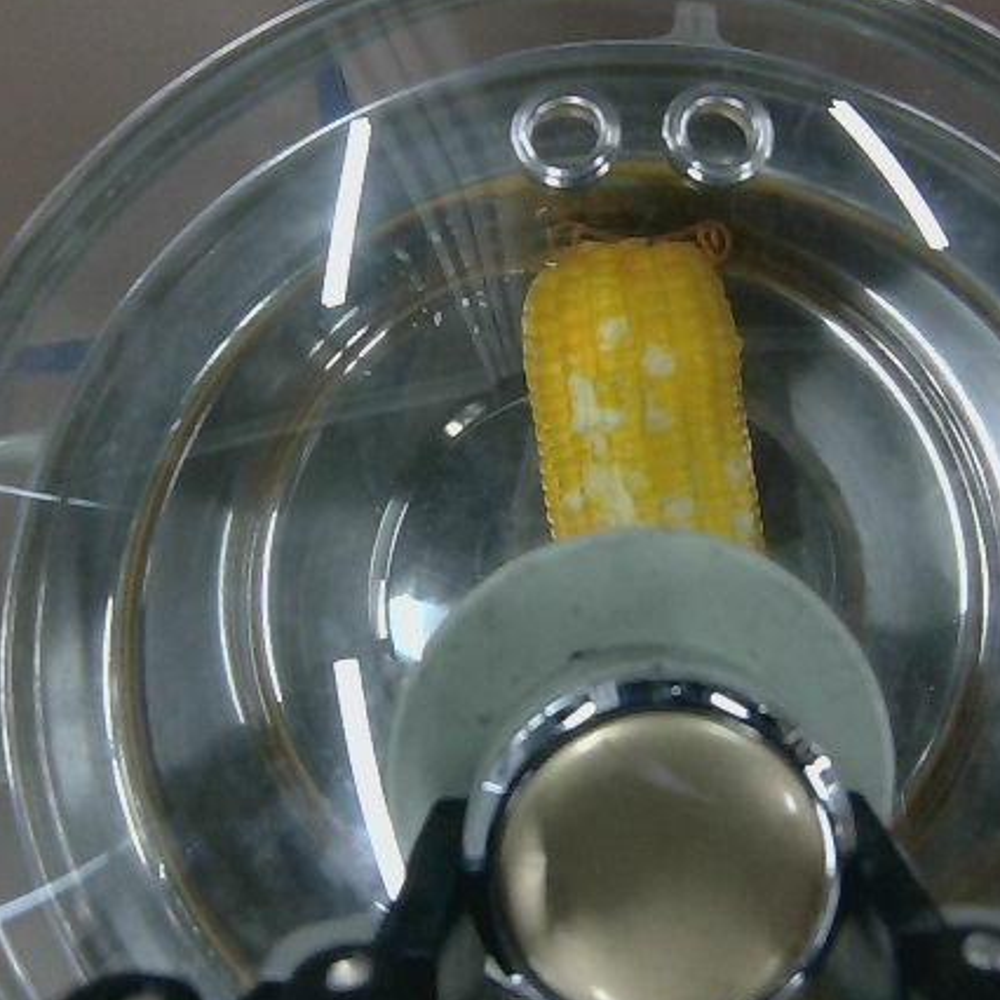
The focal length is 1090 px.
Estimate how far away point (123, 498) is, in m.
0.217
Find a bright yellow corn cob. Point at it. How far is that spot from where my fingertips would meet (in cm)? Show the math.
Where the fingertips would meet: pixel (643, 853), depth ≈ 16.0 cm
Bright yellow corn cob: pixel (630, 332), depth ≈ 24.0 cm
Forward = object depth - fingertip depth = 24.0 - 16.0 = 8.0 cm
Right of the fingertips ≈ 0.3 cm
Down from the fingertips ≈ -8.6 cm
Distance = √(forward² + right² + down²) = √(8.0² + 0.3² + (-8.6)²) = 11.7 cm
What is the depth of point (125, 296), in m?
0.202
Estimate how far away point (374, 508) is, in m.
0.287
